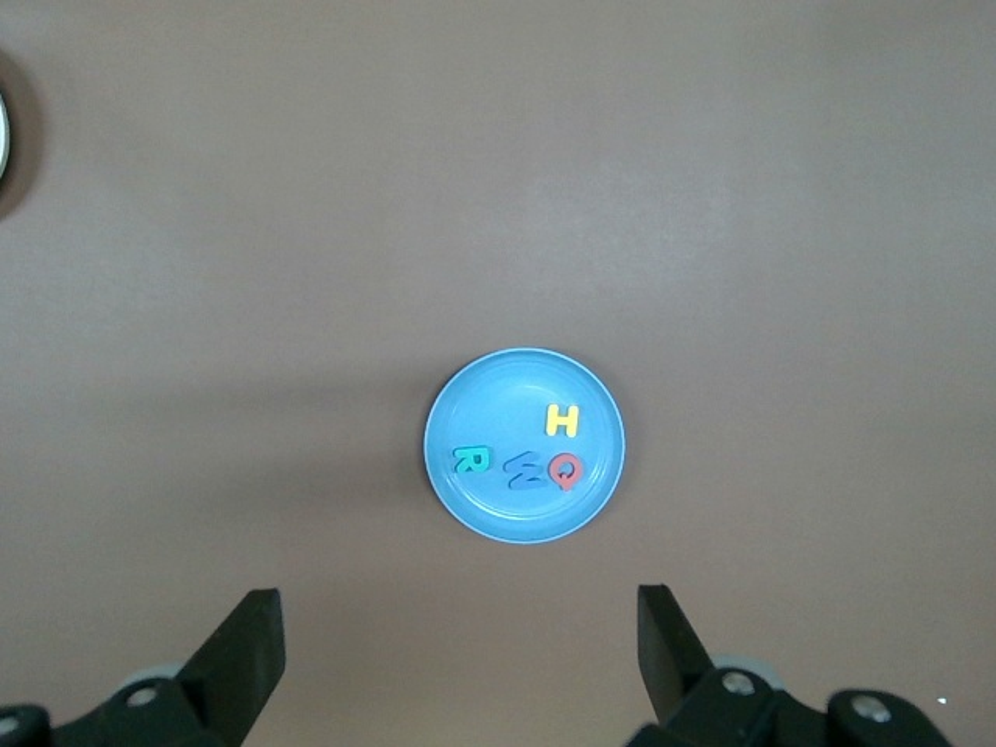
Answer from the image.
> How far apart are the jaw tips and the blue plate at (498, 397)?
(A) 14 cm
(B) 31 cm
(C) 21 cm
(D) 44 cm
(D)
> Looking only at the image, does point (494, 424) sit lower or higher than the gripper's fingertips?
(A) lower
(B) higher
(B)
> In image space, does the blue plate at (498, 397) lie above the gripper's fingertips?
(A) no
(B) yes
(B)
